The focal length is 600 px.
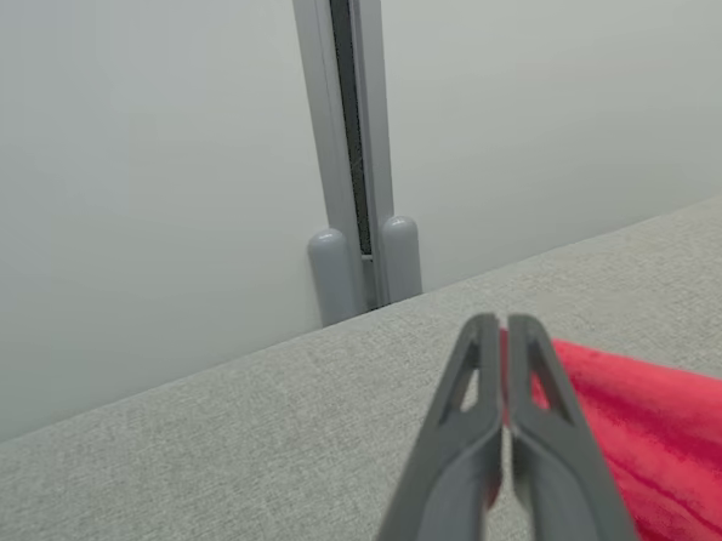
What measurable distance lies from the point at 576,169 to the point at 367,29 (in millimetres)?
308

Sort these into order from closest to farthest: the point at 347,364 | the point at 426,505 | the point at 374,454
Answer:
the point at 426,505, the point at 374,454, the point at 347,364

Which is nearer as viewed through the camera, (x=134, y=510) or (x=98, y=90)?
(x=134, y=510)

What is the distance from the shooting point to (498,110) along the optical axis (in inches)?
24.01

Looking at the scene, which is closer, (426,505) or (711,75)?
(426,505)

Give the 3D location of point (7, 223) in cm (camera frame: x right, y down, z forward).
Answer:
(-26.2, -3.5, 52.7)

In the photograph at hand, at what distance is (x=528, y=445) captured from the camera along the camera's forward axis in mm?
74

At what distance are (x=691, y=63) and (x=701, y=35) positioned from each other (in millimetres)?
33

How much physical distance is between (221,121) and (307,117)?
0.237 ft

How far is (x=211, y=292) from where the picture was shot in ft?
2.052

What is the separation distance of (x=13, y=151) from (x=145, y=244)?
0.117 meters

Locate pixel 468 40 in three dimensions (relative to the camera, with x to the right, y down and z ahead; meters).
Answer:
(0.101, -0.217, 0.560)

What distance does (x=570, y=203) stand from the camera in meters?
0.715

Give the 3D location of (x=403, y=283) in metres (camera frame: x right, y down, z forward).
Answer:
(0.048, 0.015, 0.682)

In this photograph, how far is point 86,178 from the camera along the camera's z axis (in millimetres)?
529

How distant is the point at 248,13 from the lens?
0.501 meters

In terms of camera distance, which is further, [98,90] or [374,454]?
[98,90]

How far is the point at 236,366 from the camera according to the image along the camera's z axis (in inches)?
12.23

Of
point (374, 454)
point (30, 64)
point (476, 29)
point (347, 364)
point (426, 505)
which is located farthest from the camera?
point (476, 29)

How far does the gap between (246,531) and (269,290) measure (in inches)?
17.11

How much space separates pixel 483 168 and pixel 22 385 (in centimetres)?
47.8

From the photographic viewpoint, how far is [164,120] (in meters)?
0.525

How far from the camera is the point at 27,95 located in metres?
0.485
